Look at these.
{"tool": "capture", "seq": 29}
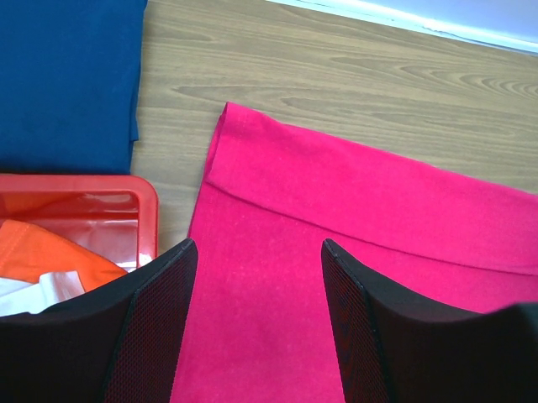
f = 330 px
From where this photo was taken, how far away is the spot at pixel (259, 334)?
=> 31.4 centimetres
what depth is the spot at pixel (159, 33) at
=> 37.2 centimetres
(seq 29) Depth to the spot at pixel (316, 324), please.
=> 32.7 centimetres
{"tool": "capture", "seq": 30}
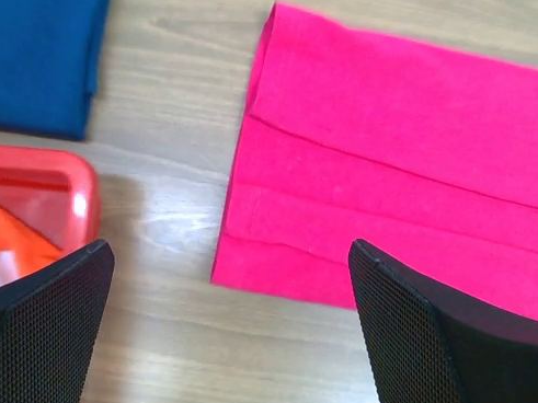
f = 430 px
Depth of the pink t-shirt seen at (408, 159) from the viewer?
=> 34.3 centimetres
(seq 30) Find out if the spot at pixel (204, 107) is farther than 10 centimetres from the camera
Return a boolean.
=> true
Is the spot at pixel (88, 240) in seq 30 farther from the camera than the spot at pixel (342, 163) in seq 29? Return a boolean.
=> false
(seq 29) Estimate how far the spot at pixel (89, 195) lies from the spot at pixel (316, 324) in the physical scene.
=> 23.6 centimetres
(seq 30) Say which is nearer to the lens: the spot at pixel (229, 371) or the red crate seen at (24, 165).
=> the red crate seen at (24, 165)
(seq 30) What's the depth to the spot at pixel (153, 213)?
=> 32.8 centimetres
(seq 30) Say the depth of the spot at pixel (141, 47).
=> 33.9 centimetres
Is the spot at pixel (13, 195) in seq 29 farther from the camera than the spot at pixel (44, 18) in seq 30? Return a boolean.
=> false
